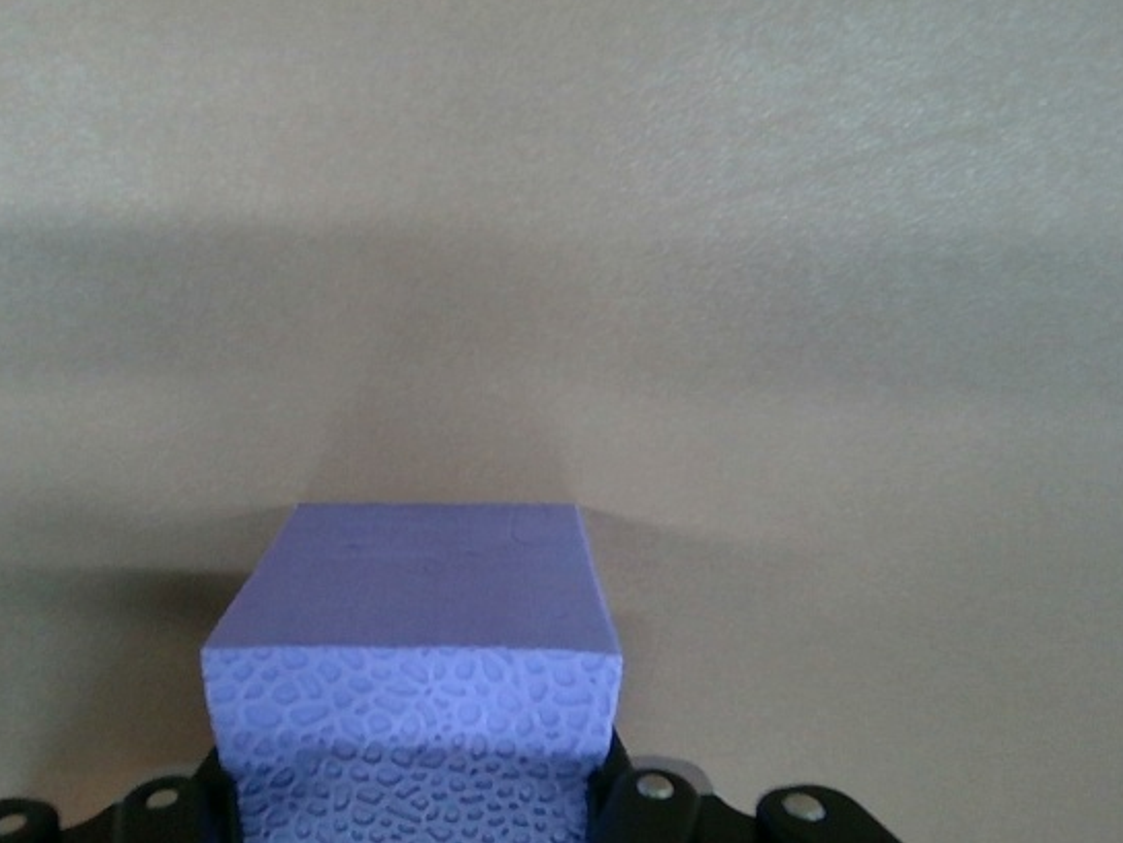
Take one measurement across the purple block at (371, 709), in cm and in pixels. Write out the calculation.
True size ≈ 6.0 cm
Edges: (211, 709), (615, 709)
Size in pixels = 615 − 211 = 404 px
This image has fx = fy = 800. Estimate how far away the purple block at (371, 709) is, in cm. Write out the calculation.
Depth = focal length × true size ÷ size in pixels = 800 × 6.0 ÷ 404 = 11.9 cm
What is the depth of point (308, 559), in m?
0.14
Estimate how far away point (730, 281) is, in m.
0.15
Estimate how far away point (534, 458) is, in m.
0.16
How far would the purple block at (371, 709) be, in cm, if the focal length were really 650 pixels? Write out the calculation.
Depth = focal length × true size ÷ size in pixels = 650 × 6.0 ÷ 404 = 9.7 cm
